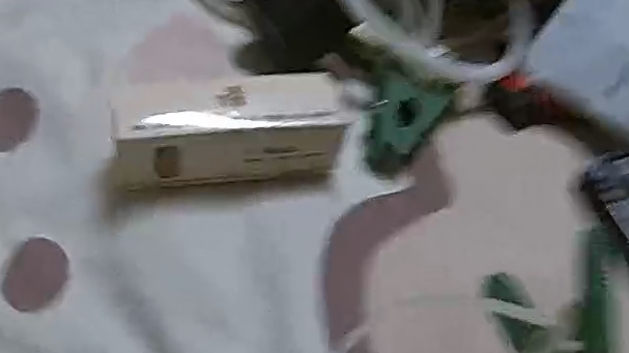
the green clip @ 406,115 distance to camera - 0.177 metres
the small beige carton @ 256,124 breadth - 0.024 metres
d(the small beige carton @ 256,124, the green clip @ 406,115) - 0.055 metres
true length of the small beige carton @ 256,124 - 0.055 metres
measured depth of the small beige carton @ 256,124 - 0.143 metres
